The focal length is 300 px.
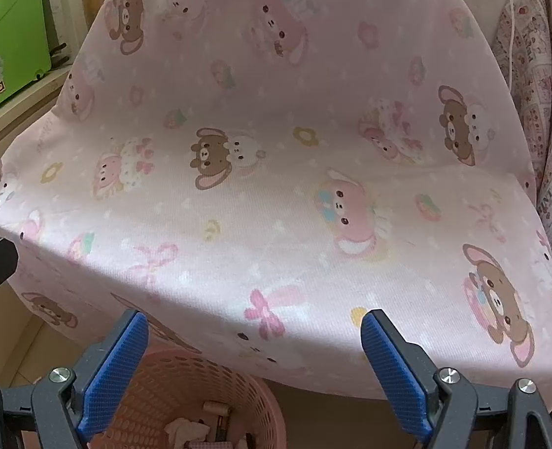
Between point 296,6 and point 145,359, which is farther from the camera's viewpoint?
point 145,359

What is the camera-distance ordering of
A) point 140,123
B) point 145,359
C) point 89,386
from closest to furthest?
1. point 89,386
2. point 140,123
3. point 145,359

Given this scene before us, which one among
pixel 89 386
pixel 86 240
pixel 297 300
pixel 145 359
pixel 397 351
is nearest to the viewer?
pixel 89 386

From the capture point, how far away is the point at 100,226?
0.20 m

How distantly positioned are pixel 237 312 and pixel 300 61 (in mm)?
231

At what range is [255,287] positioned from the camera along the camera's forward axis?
0.17 metres

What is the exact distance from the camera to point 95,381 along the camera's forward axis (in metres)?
0.06

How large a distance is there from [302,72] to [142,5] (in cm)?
20.7

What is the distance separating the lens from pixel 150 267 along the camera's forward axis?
17.8cm

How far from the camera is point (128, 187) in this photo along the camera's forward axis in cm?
23.3

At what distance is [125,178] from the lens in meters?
0.24

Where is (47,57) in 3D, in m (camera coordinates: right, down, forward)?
(-0.492, -0.374, 0.447)

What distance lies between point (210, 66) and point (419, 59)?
213mm

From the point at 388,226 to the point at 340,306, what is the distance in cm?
7.7

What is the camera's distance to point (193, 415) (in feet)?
1.50

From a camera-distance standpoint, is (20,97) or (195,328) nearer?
(195,328)

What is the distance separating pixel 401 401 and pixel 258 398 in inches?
12.52

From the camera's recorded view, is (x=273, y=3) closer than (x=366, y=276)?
No

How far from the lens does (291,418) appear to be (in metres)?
0.46

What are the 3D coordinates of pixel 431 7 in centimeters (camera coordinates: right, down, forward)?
(15.3, -20.7, 20.6)

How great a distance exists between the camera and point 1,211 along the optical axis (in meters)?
0.21

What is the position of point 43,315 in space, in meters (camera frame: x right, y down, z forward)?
(-0.335, 0.132, 0.330)

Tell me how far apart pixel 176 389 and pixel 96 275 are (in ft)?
1.08
